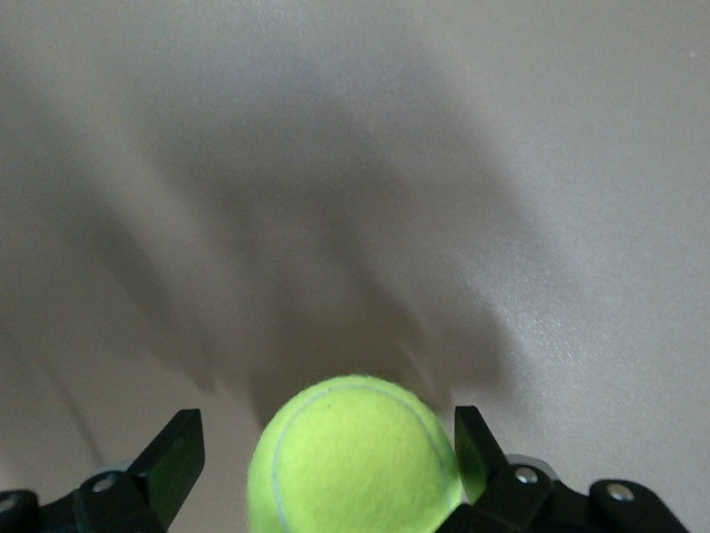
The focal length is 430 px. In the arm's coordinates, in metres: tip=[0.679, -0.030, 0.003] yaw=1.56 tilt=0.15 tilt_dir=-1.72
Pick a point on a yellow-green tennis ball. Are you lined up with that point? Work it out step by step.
Yellow-green tennis ball: pixel (355, 460)
Going straight down, the gripper lands at: (329, 424)
Offset right in the picture ≈ 0.015 m
Offset up in the picture ≈ 0.005 m (as if seen from straight overhead; perspective puts the point's pixel below the landing spot)
Picture right, in the arm's axes = (cos(yaw), sin(yaw)) = (cos(1.56), sin(1.56)) = (0.011, 1.000)
Picture up, in the arm's axes = (-sin(yaw), cos(yaw)) = (-1.000, 0.011)
Move = offset right · picture right + offset up · picture up = 0.015 · (0.011, 1.000) + 0.005 · (-1.000, 0.011) = (-0.005, 0.015) m
Goal = tip + move = (0.679, -0.030) + (-0.005, 0.015) = (0.674, -0.015) m
Distance to move = √((-0.005)² + 0.015²) = 0.016 m
Lined up (within 0.02 m)? 0.016 < 0.02, so yes
